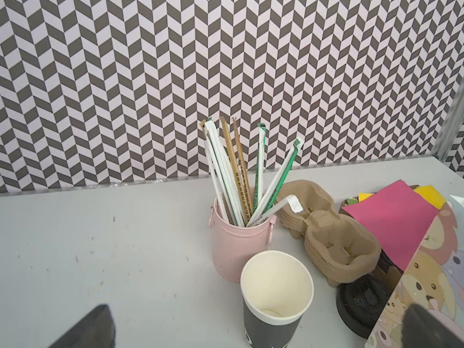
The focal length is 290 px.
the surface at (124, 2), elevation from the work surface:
13.6 inches
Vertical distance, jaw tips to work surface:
12.6 inches
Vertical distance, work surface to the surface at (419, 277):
7.5 inches
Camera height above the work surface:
16.2 inches
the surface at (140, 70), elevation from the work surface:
9.1 inches
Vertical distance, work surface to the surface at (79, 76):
8.6 inches
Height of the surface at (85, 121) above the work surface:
5.1 inches
